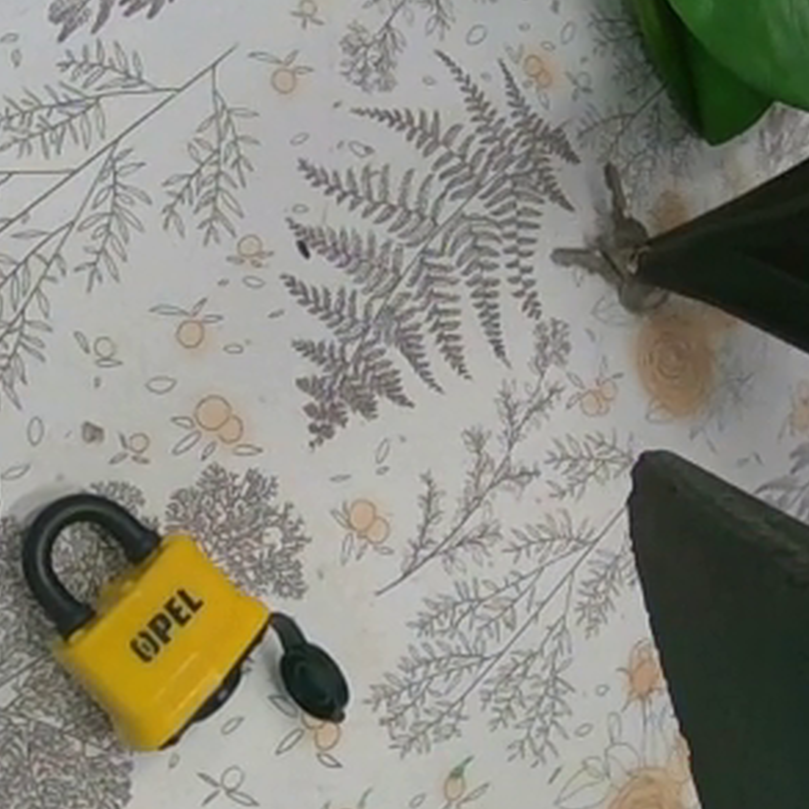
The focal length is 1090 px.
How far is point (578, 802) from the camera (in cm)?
37.1
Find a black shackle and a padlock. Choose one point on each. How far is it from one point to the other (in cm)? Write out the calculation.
Black shackle: at (84, 509), depth ≈ 28.4 cm
Padlock: at (158, 650), depth ≈ 27.4 cm
Difference in the image plane ≈ 4.0 cm
Depth difference = 28.4 - 27.4 = 1.0 cm
Distance = sqrt(difference in the image plane^2 + depth difference^2) = sqrt(4.0^2 + 1.0^2) = 4.1 cm
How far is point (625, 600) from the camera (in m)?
0.392
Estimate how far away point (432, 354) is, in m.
0.360
